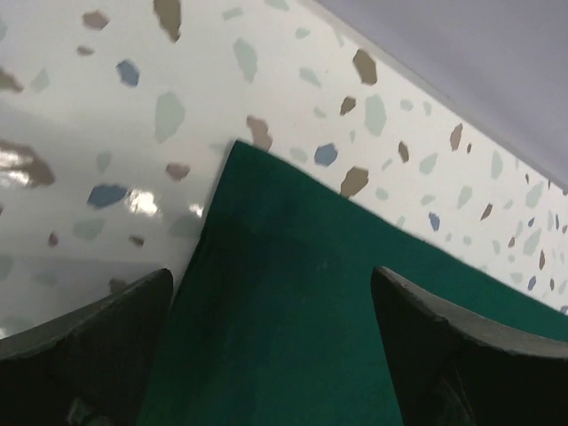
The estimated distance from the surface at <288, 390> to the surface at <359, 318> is 2 inches.
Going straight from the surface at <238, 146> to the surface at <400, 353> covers 4 inches.
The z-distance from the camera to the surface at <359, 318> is 8 inches.
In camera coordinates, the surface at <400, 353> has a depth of 4 inches.
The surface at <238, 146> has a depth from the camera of 6 inches.
